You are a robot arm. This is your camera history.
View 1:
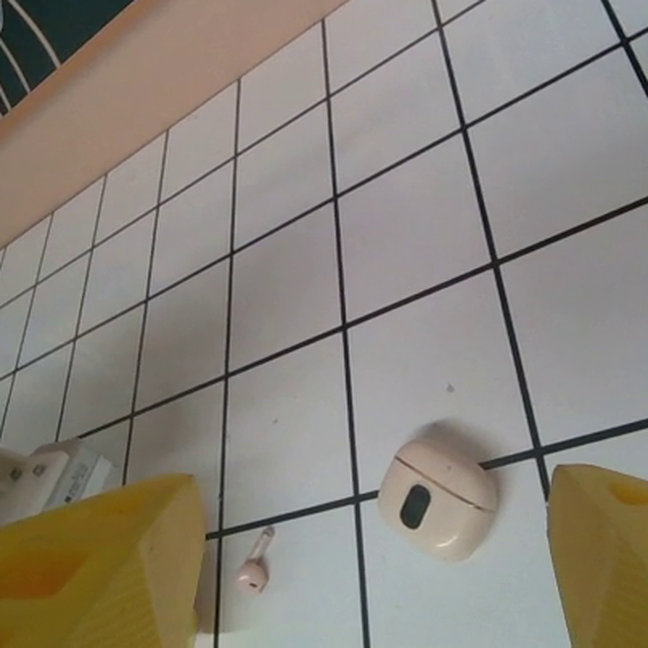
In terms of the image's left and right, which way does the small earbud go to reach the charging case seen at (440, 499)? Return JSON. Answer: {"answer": "right"}
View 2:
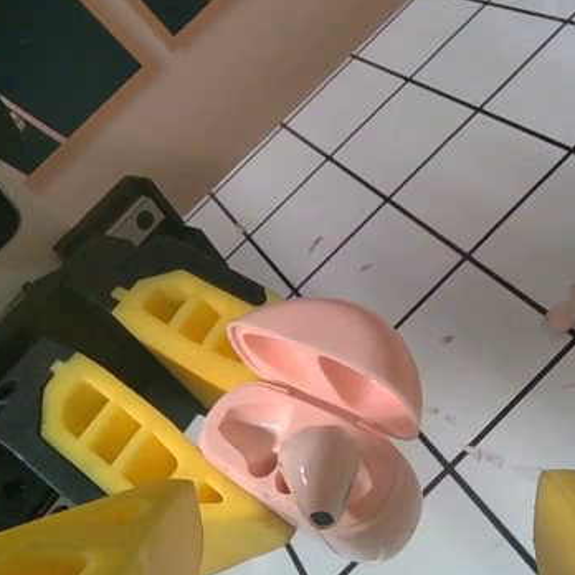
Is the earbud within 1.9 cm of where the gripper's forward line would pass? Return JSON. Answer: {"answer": true}
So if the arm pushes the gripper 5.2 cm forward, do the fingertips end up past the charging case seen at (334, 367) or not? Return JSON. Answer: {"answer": true}
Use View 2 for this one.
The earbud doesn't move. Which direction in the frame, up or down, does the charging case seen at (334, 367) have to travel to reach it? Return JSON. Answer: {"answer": "down"}
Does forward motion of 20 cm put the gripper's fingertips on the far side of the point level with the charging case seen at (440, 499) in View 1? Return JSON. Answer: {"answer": true}
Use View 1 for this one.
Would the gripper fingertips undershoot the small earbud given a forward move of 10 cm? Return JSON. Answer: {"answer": true}
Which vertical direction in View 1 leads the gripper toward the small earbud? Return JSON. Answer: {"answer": "down"}
